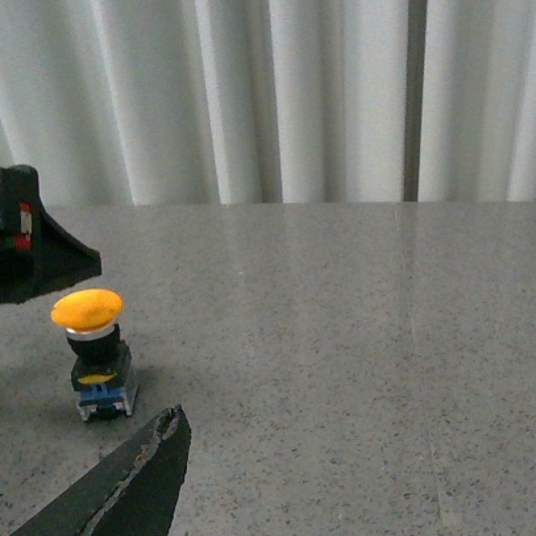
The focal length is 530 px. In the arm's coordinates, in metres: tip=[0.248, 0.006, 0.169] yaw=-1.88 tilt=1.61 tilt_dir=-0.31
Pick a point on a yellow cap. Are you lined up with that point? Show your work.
Yellow cap: pixel (84, 310)
Spot straight below the gripper: below the image
Error right in the image ≈ -0.158 m
Error up in the image ≈ 0.186 m
Image right, in the arm's axes = (cos(yaw), sin(yaw)) = (cos(-1.88), sin(-1.88)) = (-0.304, -0.953)
Image up, in the arm's axes = (-sin(yaw), cos(yaw)) = (0.953, -0.304)
Move = error right · image right + error up · image up = -0.158 · (-0.304, -0.953) + 0.186 · (0.953, -0.304) = (0.225, 0.094) m
Goal = tip + move = (0.248, 0.006) + (0.225, 0.094) = (0.473, 0.100) m
Distance to move = √(0.225² + 0.094²) = 0.244 m
Lined up (within 0.02 m)? 0.244 ≥ 0.02, so no
